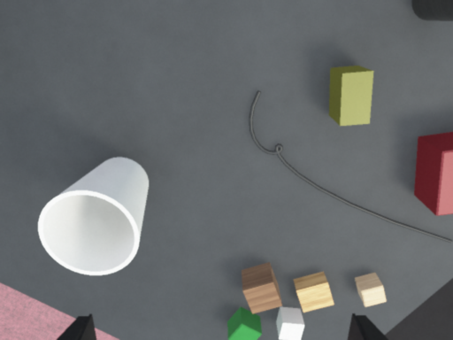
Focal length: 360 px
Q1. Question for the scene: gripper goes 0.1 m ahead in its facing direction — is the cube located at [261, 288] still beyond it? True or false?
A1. true

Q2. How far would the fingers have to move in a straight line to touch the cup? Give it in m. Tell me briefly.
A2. 0.217 m.

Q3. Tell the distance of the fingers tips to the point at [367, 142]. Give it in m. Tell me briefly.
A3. Looks like 0.250 m.

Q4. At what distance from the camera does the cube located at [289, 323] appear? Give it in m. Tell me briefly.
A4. 0.384 m, roughly.

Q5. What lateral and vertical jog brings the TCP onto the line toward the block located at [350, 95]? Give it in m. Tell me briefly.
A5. 0.100 m right and 0.051 m up.

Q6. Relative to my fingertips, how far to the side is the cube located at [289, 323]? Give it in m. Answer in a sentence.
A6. It comes to 0.071 m right.

